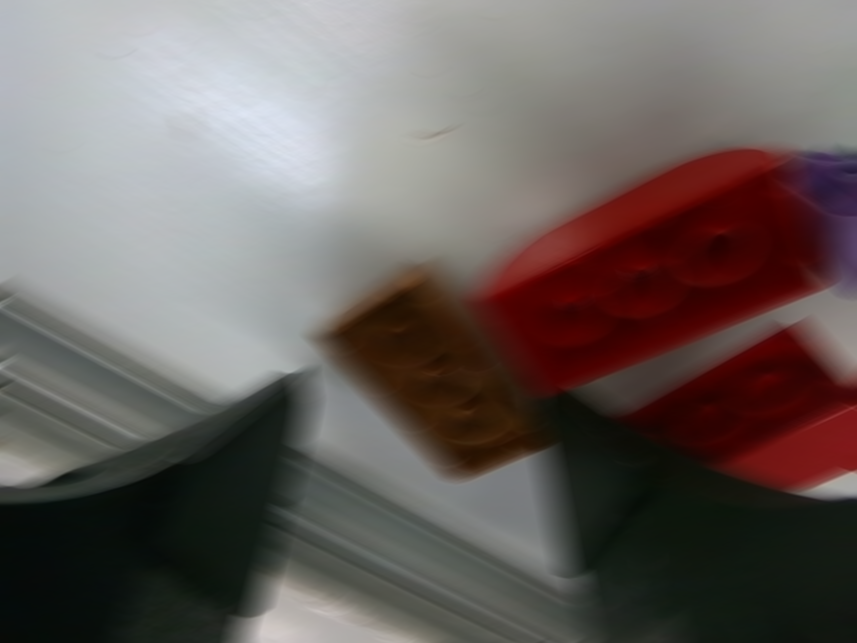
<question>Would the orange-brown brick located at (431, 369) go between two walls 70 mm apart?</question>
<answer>Yes.</answer>
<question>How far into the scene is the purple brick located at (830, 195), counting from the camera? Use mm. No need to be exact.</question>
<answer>Around 101 mm.</answer>
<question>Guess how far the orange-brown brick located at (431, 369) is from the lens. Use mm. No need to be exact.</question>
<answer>Around 139 mm.</answer>
